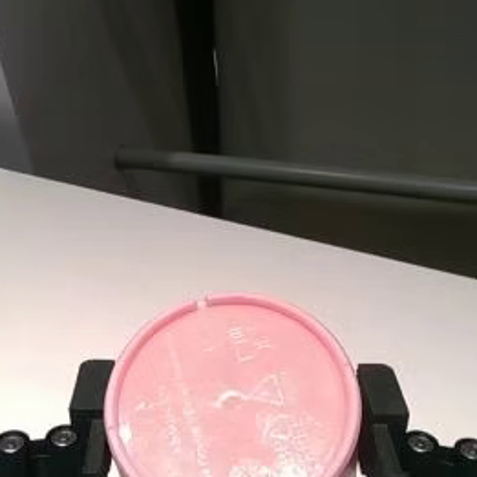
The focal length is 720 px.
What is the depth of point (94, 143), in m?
0.805
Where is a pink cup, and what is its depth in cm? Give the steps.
Pixel: (233, 401)
Edges: (105, 415), (359, 415)
Apparent size = 359 - 105 = 254 px
Real size ≈ 5.4 cm
Depth = focal length * real size / apparent size = 720 * 5.4 / 254 = 15.3 cm
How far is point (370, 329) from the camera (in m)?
0.431
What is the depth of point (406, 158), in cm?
93.6
